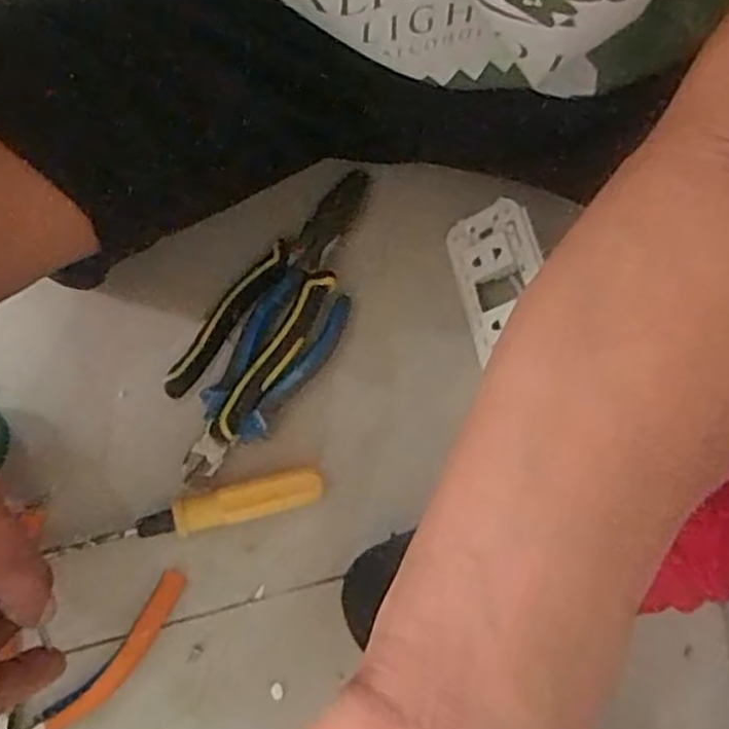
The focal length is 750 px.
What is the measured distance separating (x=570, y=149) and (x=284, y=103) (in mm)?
185

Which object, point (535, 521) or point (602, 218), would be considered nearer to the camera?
point (535, 521)

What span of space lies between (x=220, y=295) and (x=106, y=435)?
0.400ft

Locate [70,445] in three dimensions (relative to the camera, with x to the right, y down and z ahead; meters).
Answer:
(-0.195, 0.053, 0.476)

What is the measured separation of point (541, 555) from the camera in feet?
0.759

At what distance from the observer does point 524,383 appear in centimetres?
26.6

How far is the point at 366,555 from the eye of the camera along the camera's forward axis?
47.5 centimetres

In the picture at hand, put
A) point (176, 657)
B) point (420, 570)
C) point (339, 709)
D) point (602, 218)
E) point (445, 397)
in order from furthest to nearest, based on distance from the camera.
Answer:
1. point (445, 397)
2. point (176, 657)
3. point (602, 218)
4. point (420, 570)
5. point (339, 709)

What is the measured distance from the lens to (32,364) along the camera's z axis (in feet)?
1.591

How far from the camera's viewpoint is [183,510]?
1.520 feet

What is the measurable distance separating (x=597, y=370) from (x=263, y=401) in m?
0.261

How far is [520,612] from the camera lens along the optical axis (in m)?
0.224

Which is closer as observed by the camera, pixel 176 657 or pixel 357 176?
pixel 176 657

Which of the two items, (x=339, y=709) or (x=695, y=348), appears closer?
(x=339, y=709)

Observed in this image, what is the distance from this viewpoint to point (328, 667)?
0.470 meters

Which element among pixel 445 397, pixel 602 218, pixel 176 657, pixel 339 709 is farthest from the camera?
pixel 445 397

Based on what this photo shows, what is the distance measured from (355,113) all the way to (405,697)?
0.377 metres

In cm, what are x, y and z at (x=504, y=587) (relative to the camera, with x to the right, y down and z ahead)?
(3.8, 6.3, 22.8)

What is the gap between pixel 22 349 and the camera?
1.599ft

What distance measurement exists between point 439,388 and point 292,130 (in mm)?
203

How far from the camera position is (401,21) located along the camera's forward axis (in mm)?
354

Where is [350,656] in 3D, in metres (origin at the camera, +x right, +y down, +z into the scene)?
(-0.012, 0.175, 0.471)

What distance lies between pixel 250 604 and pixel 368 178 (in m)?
0.303
